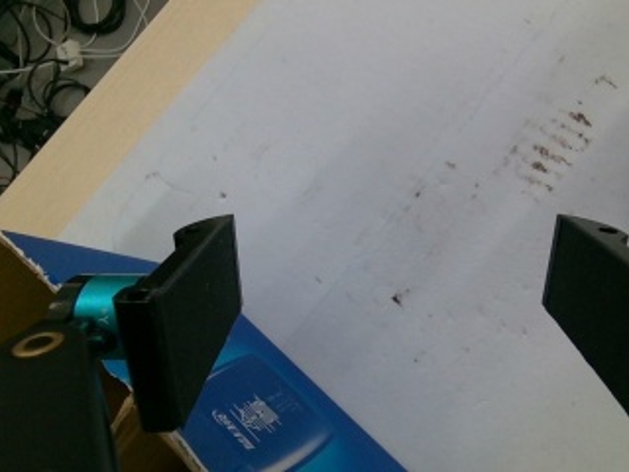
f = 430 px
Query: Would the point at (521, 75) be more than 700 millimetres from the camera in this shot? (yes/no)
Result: No.
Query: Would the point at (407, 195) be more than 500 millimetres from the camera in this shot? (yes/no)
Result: No.
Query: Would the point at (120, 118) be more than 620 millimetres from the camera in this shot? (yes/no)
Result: No.
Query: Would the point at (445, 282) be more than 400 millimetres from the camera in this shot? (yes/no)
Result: No.
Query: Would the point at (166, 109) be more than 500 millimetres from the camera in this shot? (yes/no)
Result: No.
